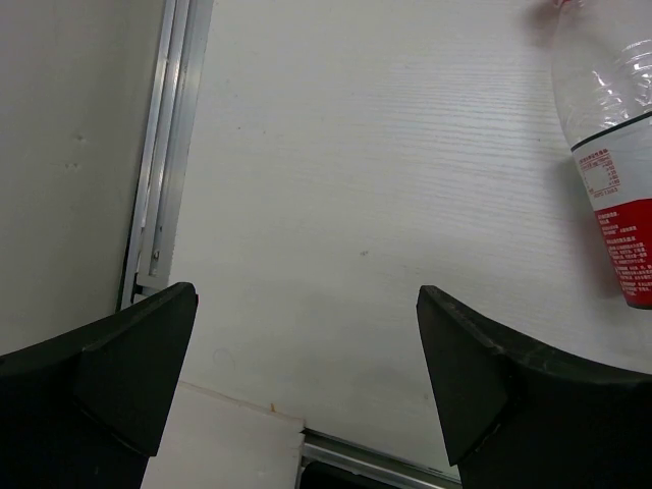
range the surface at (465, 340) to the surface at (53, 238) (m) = 0.338
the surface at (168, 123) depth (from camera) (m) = 0.355
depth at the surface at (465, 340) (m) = 0.098
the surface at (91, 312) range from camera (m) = 0.373
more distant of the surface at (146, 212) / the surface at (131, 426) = surface at (146, 212)
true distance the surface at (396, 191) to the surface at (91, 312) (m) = 0.302
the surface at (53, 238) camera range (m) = 0.322
